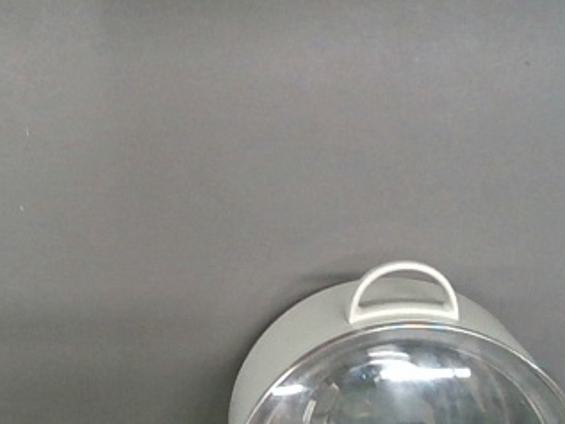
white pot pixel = column 275, row 391
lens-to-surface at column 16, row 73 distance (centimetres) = 53.7
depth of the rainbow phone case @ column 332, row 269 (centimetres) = Not in view
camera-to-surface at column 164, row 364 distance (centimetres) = 57.3
